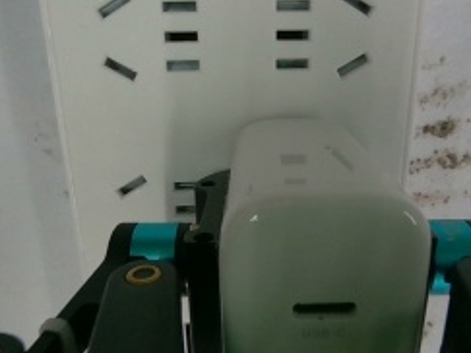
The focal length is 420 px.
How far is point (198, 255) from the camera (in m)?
0.076
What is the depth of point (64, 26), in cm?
9.3
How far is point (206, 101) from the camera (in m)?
0.100
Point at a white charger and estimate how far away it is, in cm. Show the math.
Location: (326, 237)
Edges: (219, 265), (427, 265)
Size in pixels = 427 - 219 = 208 px
Physical size ~ 2.9 cm
Depth = focal length * physical size / size in pixels = 420 * 2.9 / 208 = 5.9 cm
